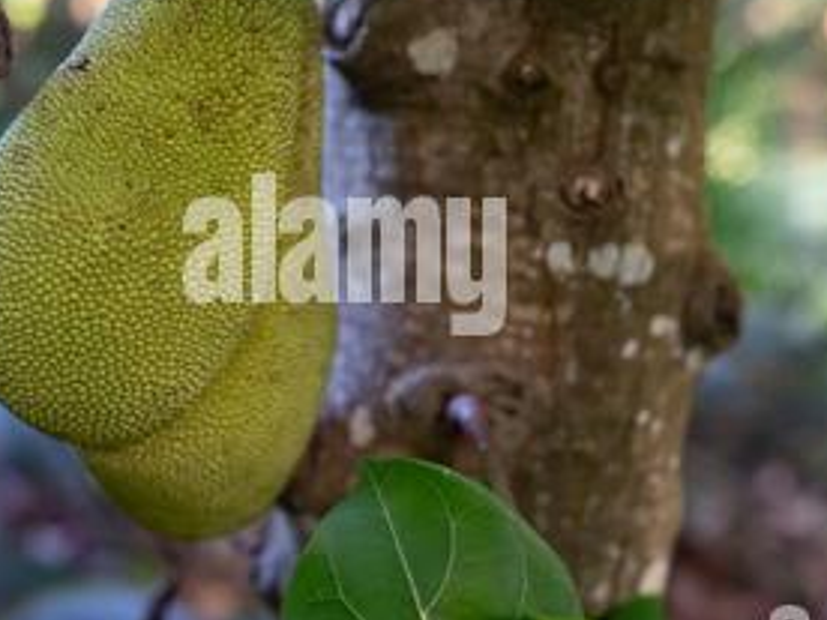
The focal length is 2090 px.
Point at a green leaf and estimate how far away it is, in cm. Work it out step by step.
Location: (426, 603)
Edges: (292, 585), (579, 618)
Size in pixels = sqrt((579 - 292)^2 + (618 - 585)^2) = 289 px
Real size ≈ 10.3 cm
Distance from the camera = focal length * real size / size in pixels = 2090 * 10.3 / 289 = 74.5 cm
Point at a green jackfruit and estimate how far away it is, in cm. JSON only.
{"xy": [127, 238], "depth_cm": 77.8}
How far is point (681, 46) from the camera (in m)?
0.916
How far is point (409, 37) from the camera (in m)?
0.894
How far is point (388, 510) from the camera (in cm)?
75.0
